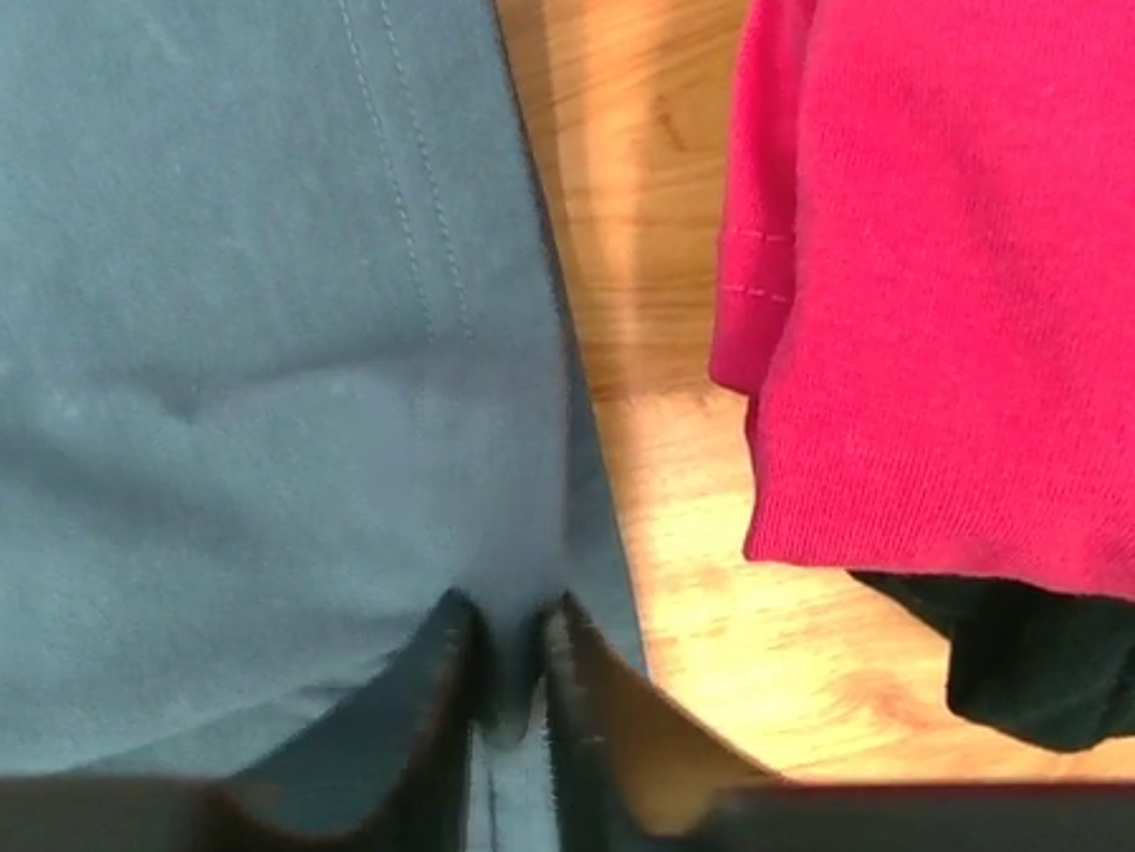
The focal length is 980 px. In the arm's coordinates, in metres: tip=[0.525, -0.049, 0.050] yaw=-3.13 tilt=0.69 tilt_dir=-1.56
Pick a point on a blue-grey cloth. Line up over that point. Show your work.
Blue-grey cloth: pixel (142, 314)
Where the gripper would land: (510, 614)
Error right in the image ≈ -0.059 m
Error up in the image ≈ 0.045 m
Image right, in the arm's axes = (cos(yaw), sin(yaw)) = (cos(-3.13), sin(-3.13)) = (-1.000, -0.012)
Image up, in the arm's axes = (-sin(yaw), cos(yaw)) = (0.012, -1.000)
Move = error right · image right + error up · image up = -0.059 · (-1.000, -0.012) + 0.045 · (0.012, -1.000) = (0.060, -0.044) m
Target = tip + move = (0.525, -0.049) + (0.060, -0.044) = (0.585, -0.093) m
Length of the move = √(0.060² + (-0.044)²) = 0.074 m
Lined up before moving (within 0.02 m)? 0.074 ≥ 0.02, so no
